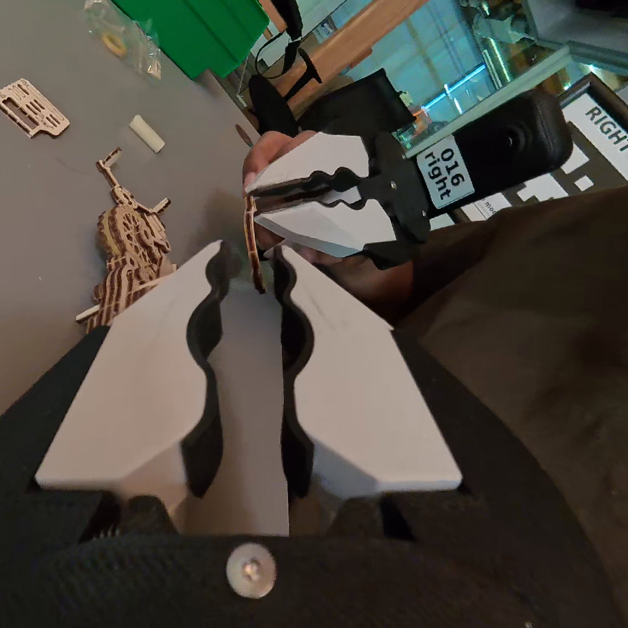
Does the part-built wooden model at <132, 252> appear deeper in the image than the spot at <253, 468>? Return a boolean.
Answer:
False
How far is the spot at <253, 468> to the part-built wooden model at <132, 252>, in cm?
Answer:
11.9 cm.
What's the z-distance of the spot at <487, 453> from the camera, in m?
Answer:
0.074 m.
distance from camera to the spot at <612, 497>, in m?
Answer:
0.214 m.
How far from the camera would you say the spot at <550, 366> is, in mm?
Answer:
272 mm.
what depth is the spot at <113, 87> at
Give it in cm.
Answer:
26.6 cm.
